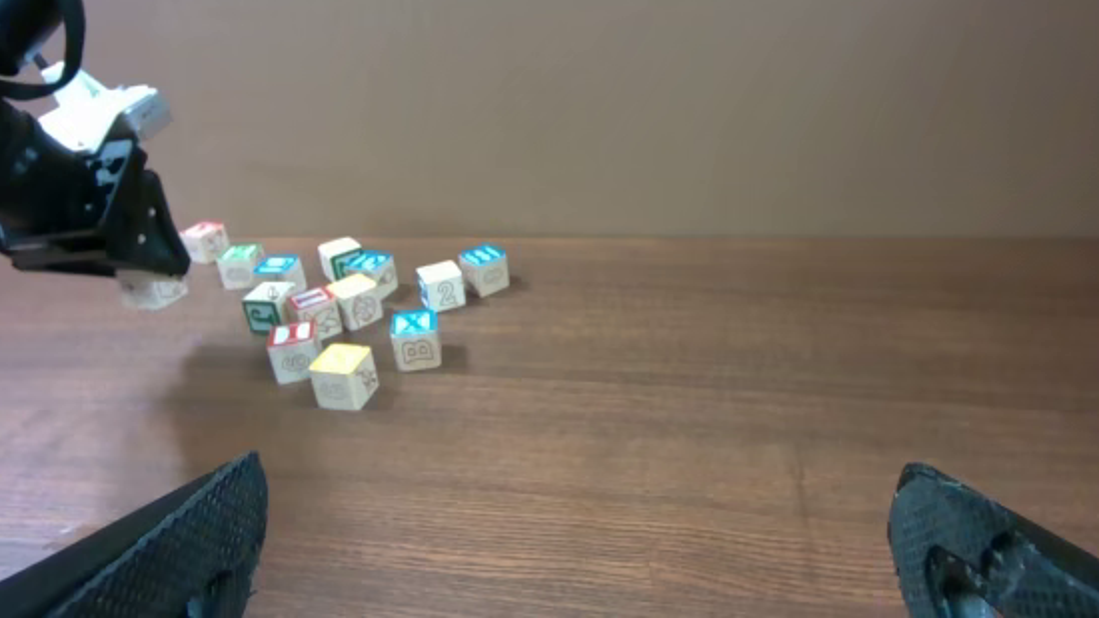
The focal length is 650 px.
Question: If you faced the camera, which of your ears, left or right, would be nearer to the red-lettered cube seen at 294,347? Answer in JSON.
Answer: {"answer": "right"}

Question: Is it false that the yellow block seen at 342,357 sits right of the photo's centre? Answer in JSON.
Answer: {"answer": "yes"}

